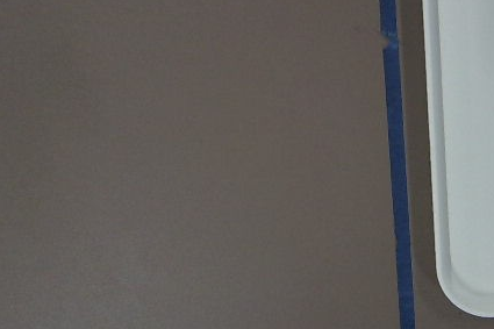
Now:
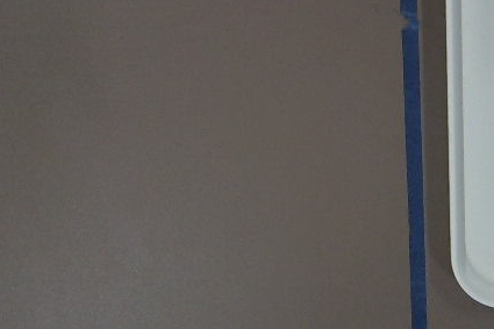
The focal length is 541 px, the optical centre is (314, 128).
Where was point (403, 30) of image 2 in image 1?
[384, 50]
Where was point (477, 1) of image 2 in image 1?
[454, 20]
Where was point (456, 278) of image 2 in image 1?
[441, 288]
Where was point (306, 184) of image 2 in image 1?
[294, 199]
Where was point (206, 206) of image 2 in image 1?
[198, 222]
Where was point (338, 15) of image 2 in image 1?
[322, 36]
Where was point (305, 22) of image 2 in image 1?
[289, 44]
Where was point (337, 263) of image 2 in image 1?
[326, 276]
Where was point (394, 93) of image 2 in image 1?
[377, 110]
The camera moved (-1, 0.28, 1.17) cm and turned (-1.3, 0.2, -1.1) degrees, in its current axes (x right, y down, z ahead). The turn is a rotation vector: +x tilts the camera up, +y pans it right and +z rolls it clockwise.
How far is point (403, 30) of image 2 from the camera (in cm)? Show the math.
Match in image 1: (384, 50)
Lens distortion: small
Corrected for the turn = (384, 50) rotated by (1.3, -0.2, 1.1) degrees = (384, 39)
Shift in x = 384 - 403 = -19 px
Pixels from centre = 384 - 314 = 70 px
Depth = (focal length * move right - pixels from centre * move ahead) / shift = (541 * (-1) - 70 * 1.17) / (-19) = (-541 - 81.9) / (-19) = -622.9 / (-19) = 32.8 cm
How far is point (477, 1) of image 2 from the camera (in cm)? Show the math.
Match in image 1: (454, 20)
Lens distortion: small
Corrected for the turn = (454, 20) rotated by (1.3, -0.2, 1.1) degrees = (455, 10)
Shift in x = 455 - 477 = -22 px
Pixels from centre = 455 - 314 = 141 px
Depth = (focal length * move right - pixels from centre * move ahead) / shift = (541 * (-1) - 141 * 1.17) / (-22) = (-541 - 164.97) / (-22) = -705.97 / (-22) = 32.1 cm
